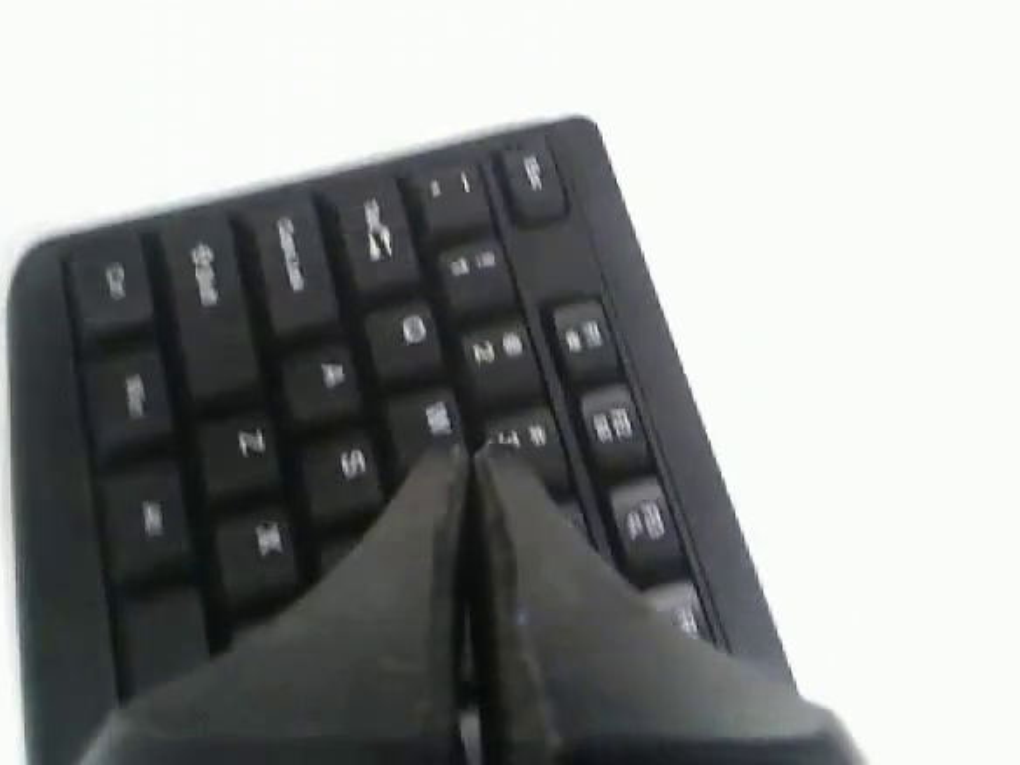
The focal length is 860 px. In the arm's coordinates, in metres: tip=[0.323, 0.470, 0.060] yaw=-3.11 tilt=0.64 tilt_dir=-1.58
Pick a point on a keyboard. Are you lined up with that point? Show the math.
Keyboard: pixel (238, 364)
Spot straight below the gripper: (448, 553)
Error right in the image ≈ -0.045 m
Error up in the image ≈ 0.036 m
Image right, in the arm's axes = (cos(yaw), sin(yaw)) = (cos(-3.11), sin(-3.11)) = (-1.000, -0.032)
Image up, in the arm's axes = (-sin(yaw), cos(yaw)) = (0.032, -1.000)
Move = error right × image right + error up × image up = -0.045 × (-1.000, -0.032) + 0.036 × (0.032, -1.000) = (0.046, -0.035) m
New position = tip + move = (0.323, 0.470) + (0.046, -0.035) = (0.369, 0.435) m
Distance to move = √(0.046² + (-0.035)²) = 0.058 m
Lined up (within 0.02 m)? 0.058 ≥ 0.02, so no
